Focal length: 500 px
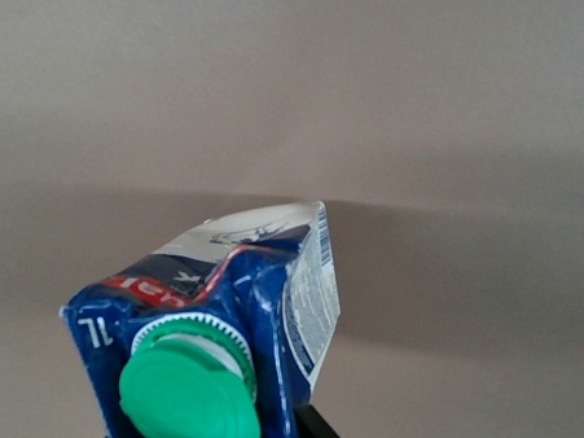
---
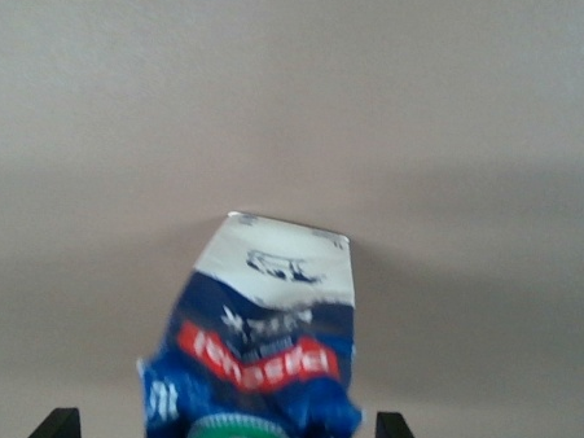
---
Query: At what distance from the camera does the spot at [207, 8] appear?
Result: Around 280 millimeters.
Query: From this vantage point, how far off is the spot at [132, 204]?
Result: The depth is 309 millimeters.
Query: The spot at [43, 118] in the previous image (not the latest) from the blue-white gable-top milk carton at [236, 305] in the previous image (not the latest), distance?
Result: roughly 254 millimeters
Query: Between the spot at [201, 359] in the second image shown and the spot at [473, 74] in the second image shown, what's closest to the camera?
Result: The spot at [201, 359] in the second image shown is in front.
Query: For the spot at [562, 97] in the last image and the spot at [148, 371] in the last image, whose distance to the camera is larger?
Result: The spot at [562, 97] in the last image is more distant.
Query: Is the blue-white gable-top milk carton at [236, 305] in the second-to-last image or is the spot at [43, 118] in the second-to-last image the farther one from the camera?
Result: The spot at [43, 118] in the second-to-last image is the farther one.
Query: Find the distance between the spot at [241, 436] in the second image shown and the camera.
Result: Looks like 118 millimeters.
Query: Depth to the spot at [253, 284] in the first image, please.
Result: Approximately 128 millimeters.
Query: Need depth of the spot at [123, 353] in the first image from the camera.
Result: Somewhere near 123 millimeters.
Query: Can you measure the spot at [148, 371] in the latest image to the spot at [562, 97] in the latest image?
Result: roughly 260 millimeters
